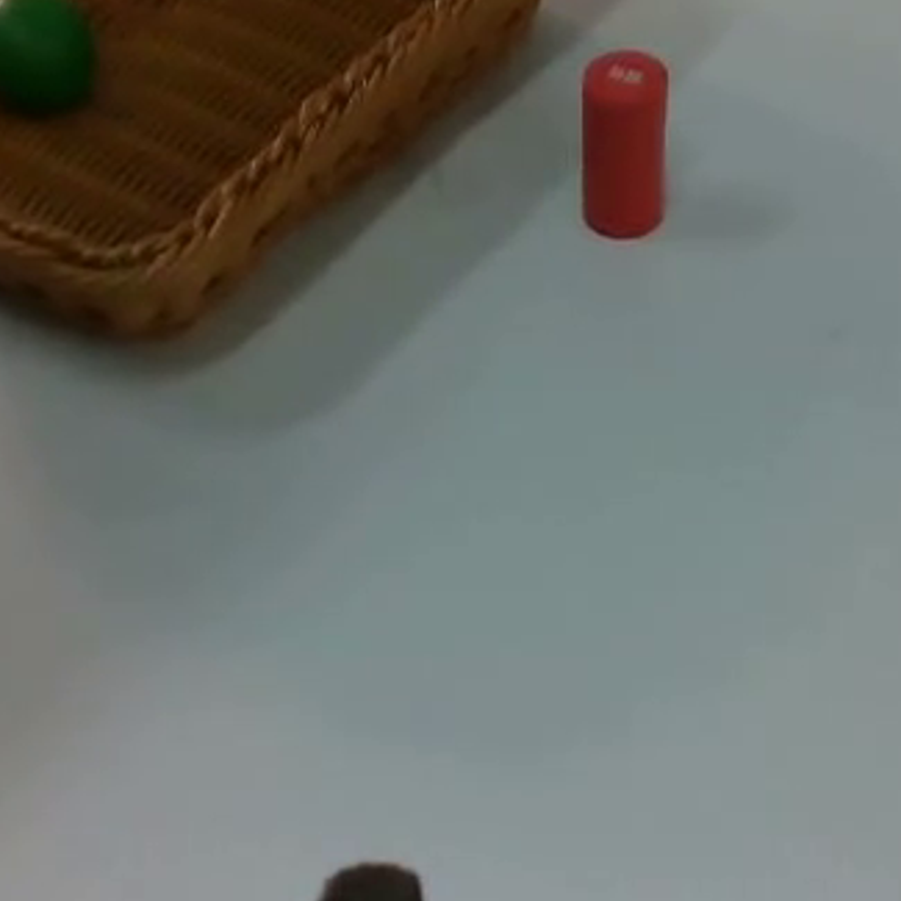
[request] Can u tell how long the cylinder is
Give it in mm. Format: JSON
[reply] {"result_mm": 67}
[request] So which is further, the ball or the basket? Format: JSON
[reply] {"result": "ball"}
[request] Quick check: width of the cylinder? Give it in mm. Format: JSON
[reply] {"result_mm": 28}
